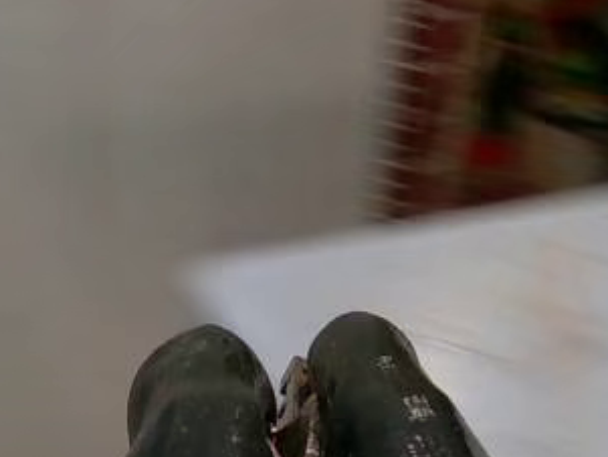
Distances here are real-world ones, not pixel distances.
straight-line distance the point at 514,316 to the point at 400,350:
0.285 m
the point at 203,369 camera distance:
0.081 m
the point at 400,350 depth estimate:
0.086 m
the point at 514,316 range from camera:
0.359 m
